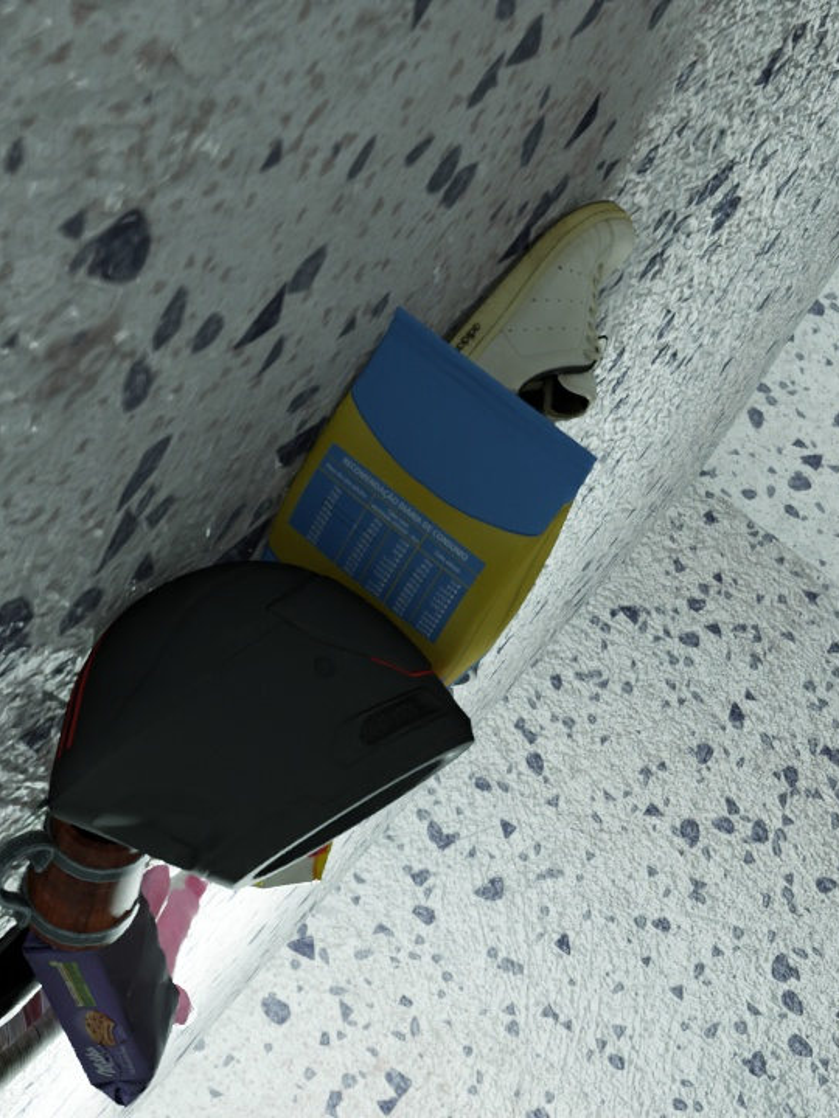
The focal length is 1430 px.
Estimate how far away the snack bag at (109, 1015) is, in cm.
106.9
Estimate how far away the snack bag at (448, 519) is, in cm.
89.6
